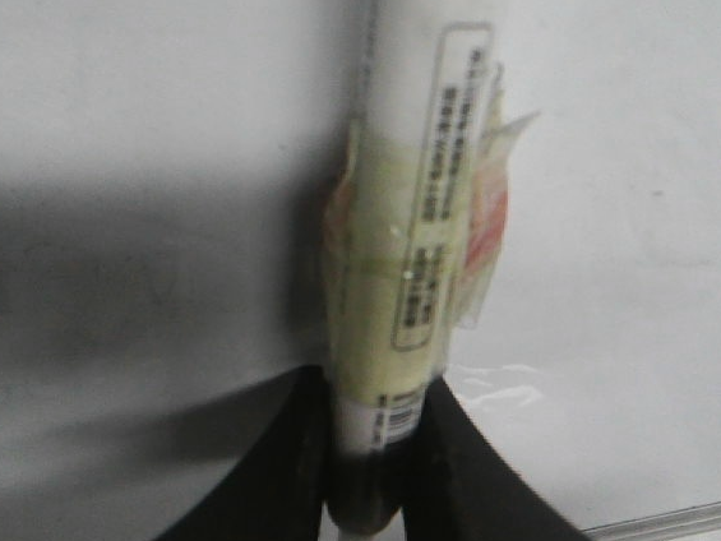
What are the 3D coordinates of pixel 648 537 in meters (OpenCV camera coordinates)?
(0.075, 0.070, 0.169)

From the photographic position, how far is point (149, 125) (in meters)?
0.08

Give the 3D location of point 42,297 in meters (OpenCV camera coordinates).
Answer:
(-0.047, 0.004, 0.095)

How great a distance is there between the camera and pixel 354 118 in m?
0.09

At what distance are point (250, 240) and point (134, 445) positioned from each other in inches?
1.81

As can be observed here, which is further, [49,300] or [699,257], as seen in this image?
[699,257]

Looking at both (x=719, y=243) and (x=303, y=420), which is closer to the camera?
(x=303, y=420)

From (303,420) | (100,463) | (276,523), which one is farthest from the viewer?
(100,463)

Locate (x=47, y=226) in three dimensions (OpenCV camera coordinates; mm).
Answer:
(-44, -6, 89)

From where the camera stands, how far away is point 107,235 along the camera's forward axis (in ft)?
0.30

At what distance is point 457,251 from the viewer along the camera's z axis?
0.291ft

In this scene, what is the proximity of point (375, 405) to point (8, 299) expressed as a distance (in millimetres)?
56

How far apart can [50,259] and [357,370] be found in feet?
0.15

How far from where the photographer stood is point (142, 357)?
105mm

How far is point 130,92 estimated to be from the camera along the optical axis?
0.258 ft

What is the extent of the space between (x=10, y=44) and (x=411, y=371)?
67mm

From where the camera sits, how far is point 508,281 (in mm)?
113

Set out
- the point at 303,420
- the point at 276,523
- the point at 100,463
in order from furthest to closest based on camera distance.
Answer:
the point at 100,463 → the point at 303,420 → the point at 276,523

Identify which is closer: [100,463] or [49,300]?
[49,300]

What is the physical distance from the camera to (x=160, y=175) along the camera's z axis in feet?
0.29

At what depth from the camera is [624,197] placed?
107 mm

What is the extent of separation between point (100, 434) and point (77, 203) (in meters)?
0.04

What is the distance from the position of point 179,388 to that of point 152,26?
0.06 metres
